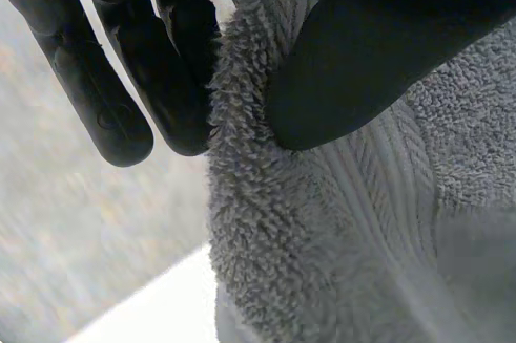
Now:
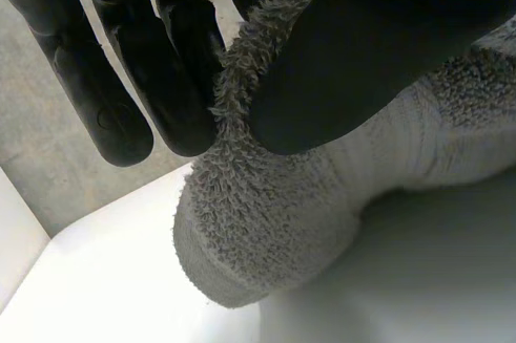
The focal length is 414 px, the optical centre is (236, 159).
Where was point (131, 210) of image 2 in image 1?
[112, 341]
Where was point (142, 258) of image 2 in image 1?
out of view
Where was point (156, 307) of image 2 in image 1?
out of view
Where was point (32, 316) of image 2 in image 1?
out of view
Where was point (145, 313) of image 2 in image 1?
out of view
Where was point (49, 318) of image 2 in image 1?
out of view
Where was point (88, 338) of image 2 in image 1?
out of view
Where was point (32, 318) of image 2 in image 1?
out of view
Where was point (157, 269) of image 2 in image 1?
out of view
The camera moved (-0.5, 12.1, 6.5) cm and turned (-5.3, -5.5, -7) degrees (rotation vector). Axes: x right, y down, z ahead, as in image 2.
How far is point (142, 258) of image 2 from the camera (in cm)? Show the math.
Same point in image 1: out of view, so can't triangulate
Depth ≈ 41.8 cm
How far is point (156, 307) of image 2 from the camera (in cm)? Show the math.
Same point in image 1: out of view, so can't triangulate
Depth ≈ 32.2 cm
